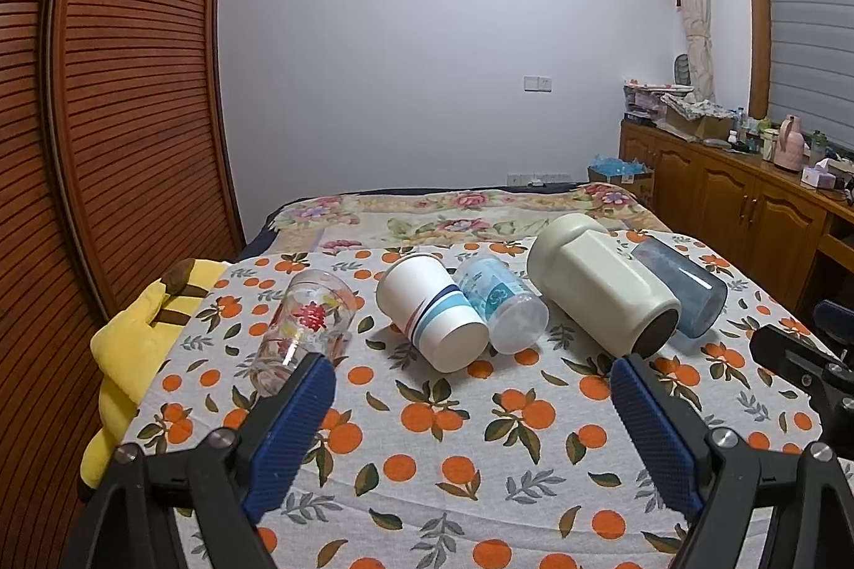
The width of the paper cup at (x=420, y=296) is 0.054 meters.
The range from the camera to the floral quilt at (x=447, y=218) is 1.285 meters.
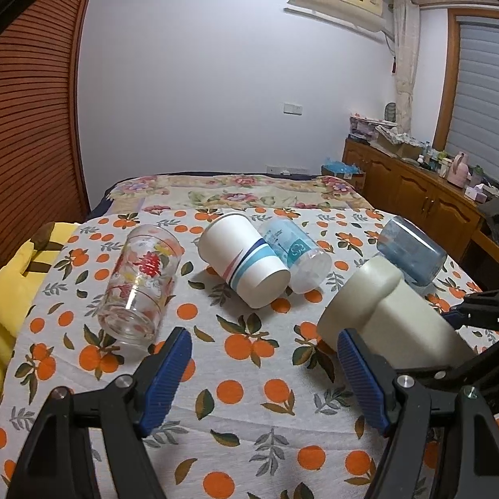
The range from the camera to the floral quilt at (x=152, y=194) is 1.027 meters.
